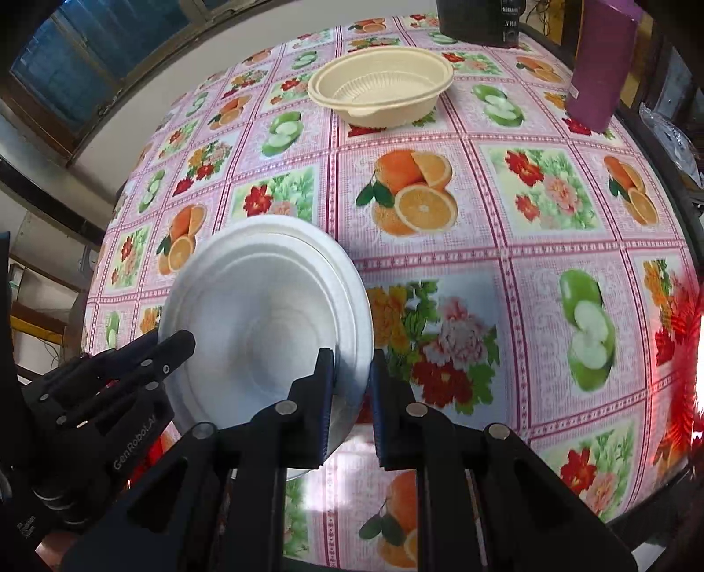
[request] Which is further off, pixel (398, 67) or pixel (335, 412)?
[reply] pixel (398, 67)
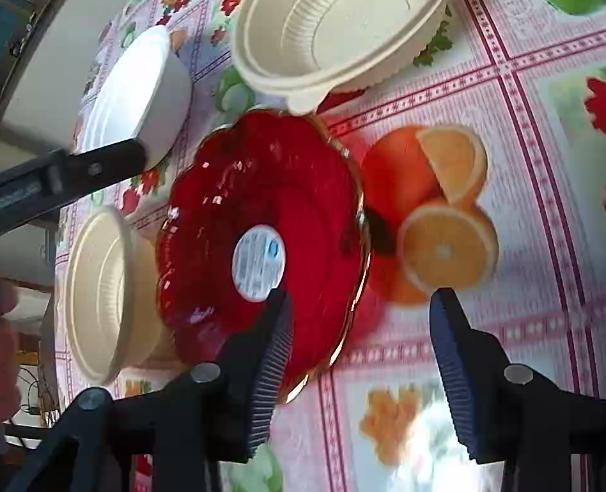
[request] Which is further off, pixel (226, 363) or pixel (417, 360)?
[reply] pixel (417, 360)
